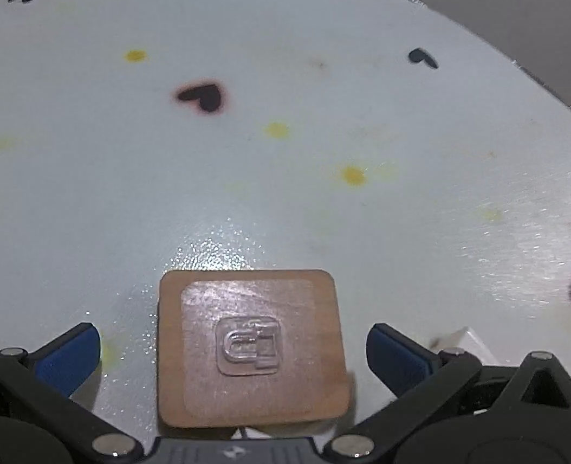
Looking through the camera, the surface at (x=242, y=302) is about 6.3 inches away.
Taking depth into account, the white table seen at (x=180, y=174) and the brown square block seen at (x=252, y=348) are 3.9 inches apart.
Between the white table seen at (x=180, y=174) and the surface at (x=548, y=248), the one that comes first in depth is the white table seen at (x=180, y=174).
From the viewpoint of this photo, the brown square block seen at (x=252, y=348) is 6.0 inches away.
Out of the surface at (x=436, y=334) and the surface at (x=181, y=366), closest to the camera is the surface at (x=181, y=366).
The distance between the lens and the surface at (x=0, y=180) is 6.9 inches.
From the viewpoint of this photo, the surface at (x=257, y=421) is 5.5 inches away.
